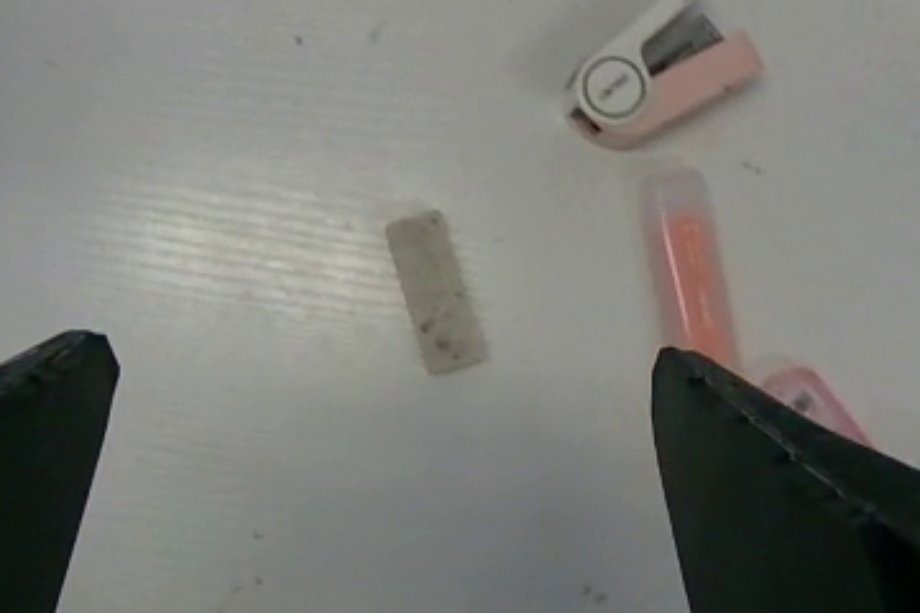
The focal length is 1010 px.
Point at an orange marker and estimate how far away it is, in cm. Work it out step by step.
Location: (691, 292)
Opposite edges: (654, 279), (722, 267)
Size in pixels = sqrt((722 - 654)^2 + (279 - 267)^2) = 69 px
Actual size ≈ 2.4 cm
Depth = focal length * actual size / size in pixels = 1010 * 2.4 / 69 = 35.1 cm
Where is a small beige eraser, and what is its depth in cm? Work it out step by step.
Location: (420, 241)
Opposite edges: (413, 215), (459, 369)
Size in pixels = sqrt((459 - 413)^2 + (369 - 215)^2) = 161 px
Actual size ≈ 5.5 cm
Depth = focal length * actual size / size in pixels = 1010 * 5.5 / 161 = 34.5 cm
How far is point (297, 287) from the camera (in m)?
0.355
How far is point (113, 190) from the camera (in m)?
0.359
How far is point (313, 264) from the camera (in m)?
0.356
